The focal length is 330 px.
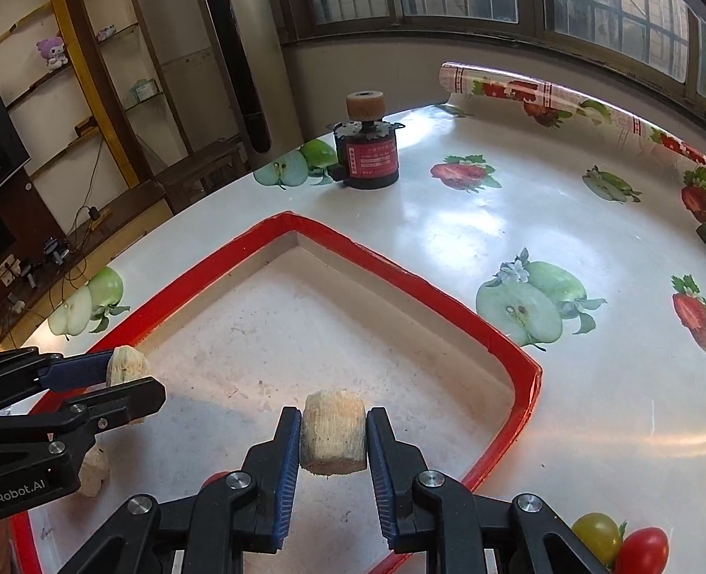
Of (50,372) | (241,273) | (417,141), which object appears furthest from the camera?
(417,141)

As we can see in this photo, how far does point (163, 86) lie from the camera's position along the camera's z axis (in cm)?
135.9

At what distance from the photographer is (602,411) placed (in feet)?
0.446

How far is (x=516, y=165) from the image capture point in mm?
327

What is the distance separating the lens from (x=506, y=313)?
19.1 centimetres

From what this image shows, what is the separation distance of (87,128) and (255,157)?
3.482ft

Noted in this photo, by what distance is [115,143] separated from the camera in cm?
138.8

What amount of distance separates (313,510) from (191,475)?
0.227 feet

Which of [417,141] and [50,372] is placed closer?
[50,372]

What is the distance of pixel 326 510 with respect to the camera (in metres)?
0.123

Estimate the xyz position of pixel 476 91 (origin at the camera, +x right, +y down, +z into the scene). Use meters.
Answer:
(0.171, -0.272, 0.375)

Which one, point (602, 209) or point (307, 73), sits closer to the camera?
point (602, 209)

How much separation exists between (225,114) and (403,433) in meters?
2.123

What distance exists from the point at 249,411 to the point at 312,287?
3.67 inches

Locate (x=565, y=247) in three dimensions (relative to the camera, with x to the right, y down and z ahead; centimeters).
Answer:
(17.2, -3.8, 22.8)

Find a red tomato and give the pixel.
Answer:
(642,558)

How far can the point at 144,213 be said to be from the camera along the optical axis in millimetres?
1416

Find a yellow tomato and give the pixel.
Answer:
(597,536)

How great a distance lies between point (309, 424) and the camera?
0.350ft
